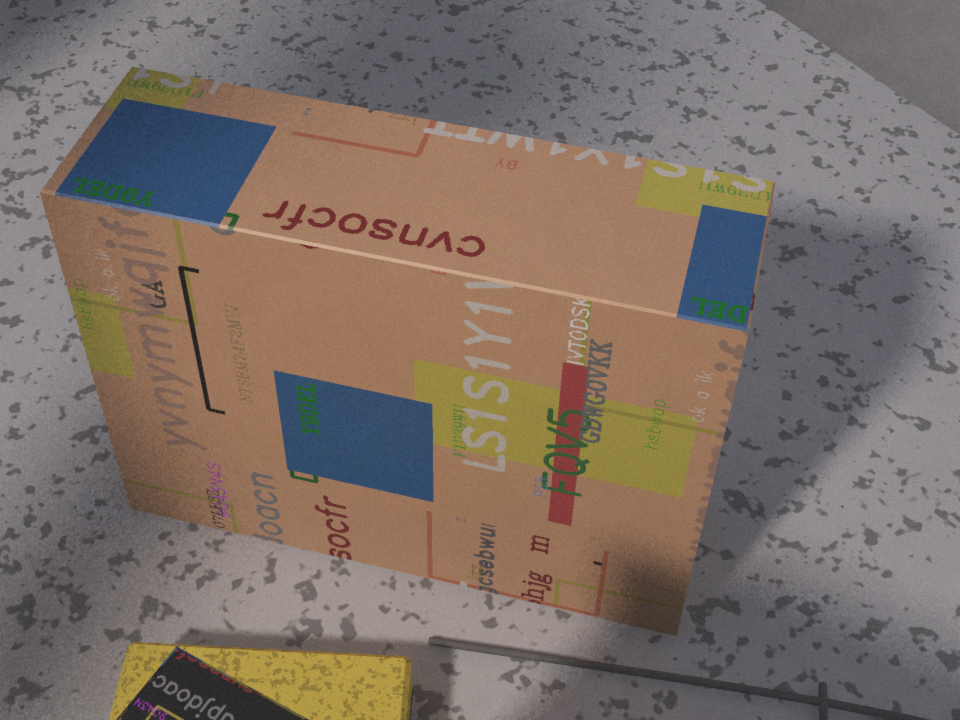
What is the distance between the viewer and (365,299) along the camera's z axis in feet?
1.373

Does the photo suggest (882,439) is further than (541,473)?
Yes

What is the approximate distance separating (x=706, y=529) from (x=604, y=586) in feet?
0.214

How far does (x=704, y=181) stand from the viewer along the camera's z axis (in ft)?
1.409

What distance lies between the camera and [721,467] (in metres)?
0.563

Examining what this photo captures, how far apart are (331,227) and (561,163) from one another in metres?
0.077

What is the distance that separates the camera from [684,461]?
435 mm

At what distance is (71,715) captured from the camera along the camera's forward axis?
48.3 centimetres

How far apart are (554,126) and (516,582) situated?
0.948ft

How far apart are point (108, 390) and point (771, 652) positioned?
0.852 ft

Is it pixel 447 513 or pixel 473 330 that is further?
pixel 447 513

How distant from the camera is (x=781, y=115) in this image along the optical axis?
722 mm

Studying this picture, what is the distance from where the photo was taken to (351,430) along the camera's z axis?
46.8cm

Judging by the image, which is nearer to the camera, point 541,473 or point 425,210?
point 425,210

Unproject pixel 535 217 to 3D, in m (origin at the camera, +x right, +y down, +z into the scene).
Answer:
(0.017, -0.043, 0.417)

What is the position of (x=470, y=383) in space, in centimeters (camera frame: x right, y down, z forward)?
(-0.3, 0.7, 43.4)

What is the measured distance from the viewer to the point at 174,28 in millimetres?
765
